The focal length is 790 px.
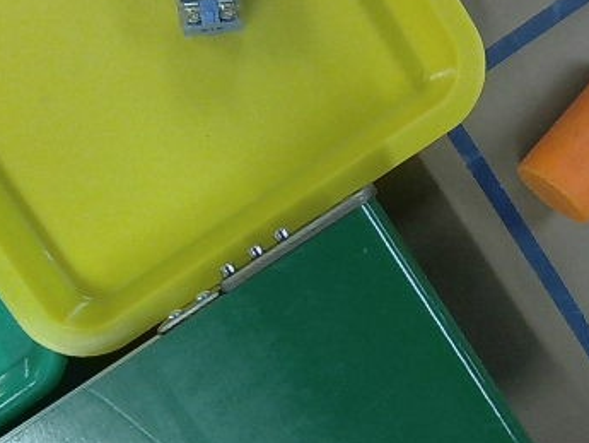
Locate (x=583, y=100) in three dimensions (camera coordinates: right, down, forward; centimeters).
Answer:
(14.5, -6.1, 39.6)

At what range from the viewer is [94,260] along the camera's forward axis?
414 mm

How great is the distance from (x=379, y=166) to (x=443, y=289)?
82 millimetres

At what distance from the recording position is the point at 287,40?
0.413 m

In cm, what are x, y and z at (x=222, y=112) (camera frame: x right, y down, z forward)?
(-3.7, -5.6, 41.3)

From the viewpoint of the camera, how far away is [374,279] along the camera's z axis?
35.1 centimetres

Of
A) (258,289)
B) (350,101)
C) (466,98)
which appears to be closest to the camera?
(258,289)

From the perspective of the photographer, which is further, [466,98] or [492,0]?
[492,0]

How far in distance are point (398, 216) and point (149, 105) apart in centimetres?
14.2

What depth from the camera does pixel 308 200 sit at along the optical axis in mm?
385

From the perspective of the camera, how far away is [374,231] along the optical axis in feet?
1.152

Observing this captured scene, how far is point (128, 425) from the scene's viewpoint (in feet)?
1.142

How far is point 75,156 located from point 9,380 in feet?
0.388

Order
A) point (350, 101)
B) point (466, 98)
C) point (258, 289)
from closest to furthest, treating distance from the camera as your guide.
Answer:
point (258, 289) → point (466, 98) → point (350, 101)

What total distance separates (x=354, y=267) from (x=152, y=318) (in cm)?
10.6

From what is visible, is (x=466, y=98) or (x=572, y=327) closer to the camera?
(x=466, y=98)

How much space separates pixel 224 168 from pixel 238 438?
14.0 cm

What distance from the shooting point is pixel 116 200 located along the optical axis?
0.413 m

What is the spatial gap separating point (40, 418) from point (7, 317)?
83 mm

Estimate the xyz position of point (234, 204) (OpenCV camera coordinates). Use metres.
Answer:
(-0.031, -0.009, 0.416)

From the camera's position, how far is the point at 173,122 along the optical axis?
1.354 feet

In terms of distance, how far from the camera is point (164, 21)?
410mm

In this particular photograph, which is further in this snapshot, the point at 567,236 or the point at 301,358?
the point at 567,236
